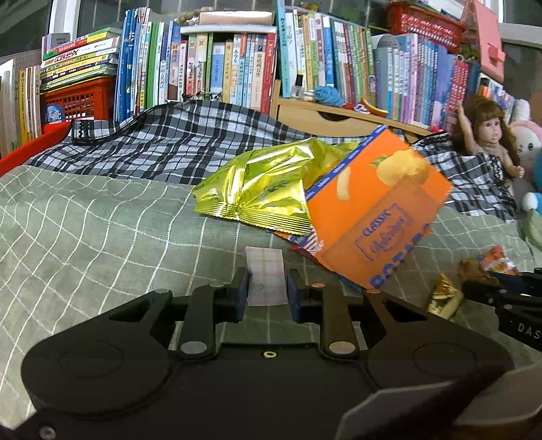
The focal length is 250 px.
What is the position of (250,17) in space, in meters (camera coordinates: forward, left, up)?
(0.422, 0.042, 0.422)

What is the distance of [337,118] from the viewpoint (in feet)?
1.657

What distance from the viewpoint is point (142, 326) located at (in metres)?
0.064

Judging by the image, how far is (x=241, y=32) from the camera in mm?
430

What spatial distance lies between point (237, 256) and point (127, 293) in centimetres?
9.5

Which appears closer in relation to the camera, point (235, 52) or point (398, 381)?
point (398, 381)

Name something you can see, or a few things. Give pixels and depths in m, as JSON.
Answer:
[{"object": "green checked bedspread", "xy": [85, 237], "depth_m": 0.192}, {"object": "small pink checked wrapper", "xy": [265, 276], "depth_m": 0.143}]

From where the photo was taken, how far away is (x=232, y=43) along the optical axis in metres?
0.452

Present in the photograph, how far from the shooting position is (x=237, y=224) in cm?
22.5

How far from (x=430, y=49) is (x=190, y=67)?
0.573 metres

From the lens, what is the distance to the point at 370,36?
0.453 meters

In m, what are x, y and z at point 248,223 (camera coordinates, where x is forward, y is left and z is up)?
(0.228, 0.019, -0.009)

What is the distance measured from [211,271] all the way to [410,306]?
14.8 cm

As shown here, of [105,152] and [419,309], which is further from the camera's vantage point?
[105,152]

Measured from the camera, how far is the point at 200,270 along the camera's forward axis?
189 millimetres

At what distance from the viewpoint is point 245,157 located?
0.706 feet

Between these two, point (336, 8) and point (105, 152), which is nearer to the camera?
point (105, 152)

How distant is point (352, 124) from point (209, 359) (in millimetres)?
541
